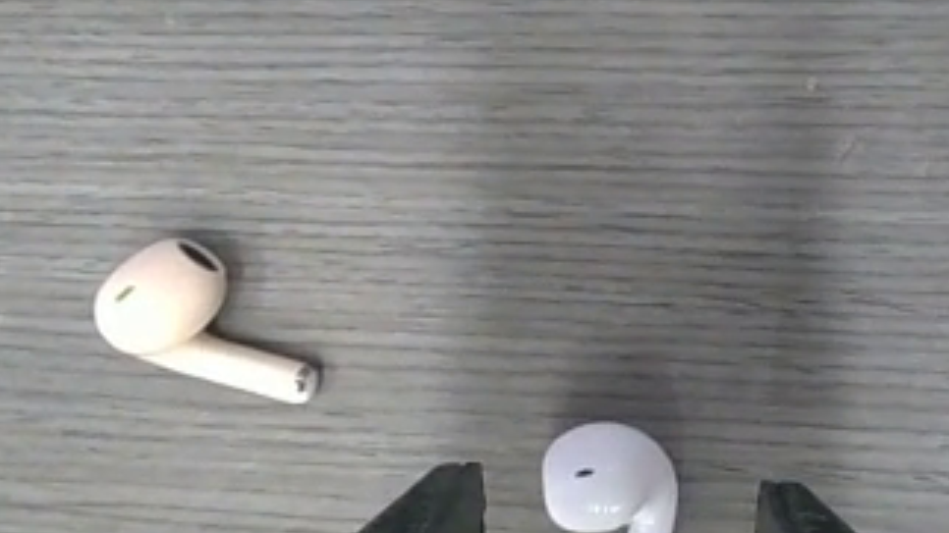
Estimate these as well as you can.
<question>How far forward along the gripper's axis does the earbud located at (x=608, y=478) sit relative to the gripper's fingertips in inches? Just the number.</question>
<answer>0.3</answer>
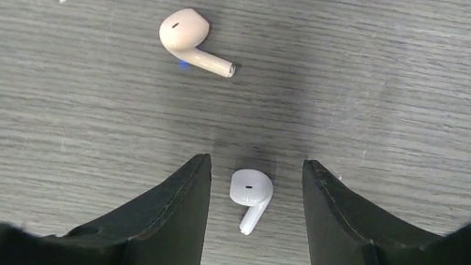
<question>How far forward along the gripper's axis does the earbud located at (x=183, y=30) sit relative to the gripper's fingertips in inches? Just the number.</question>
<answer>1.1</answer>
